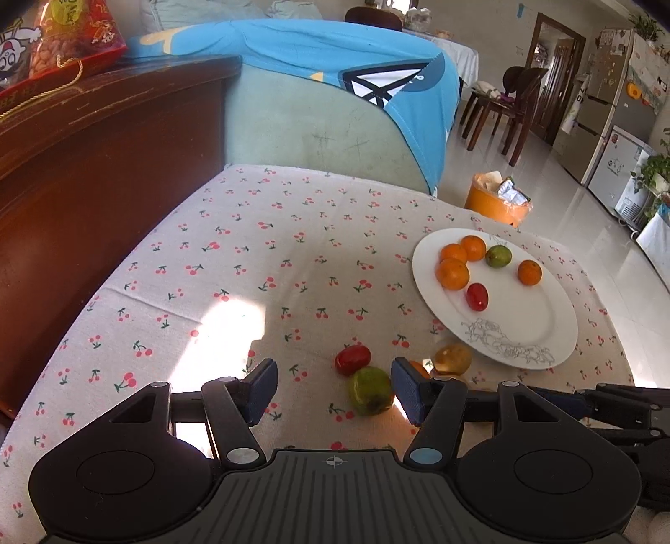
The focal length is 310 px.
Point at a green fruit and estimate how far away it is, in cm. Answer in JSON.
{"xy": [371, 391], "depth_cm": 19.0}
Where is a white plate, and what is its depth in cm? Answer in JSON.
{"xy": [526, 327], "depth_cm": 27.5}
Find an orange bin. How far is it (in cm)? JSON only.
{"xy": [482, 201], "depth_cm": 77.6}
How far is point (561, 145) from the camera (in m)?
2.65
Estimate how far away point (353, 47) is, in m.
0.30
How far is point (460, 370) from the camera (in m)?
0.22
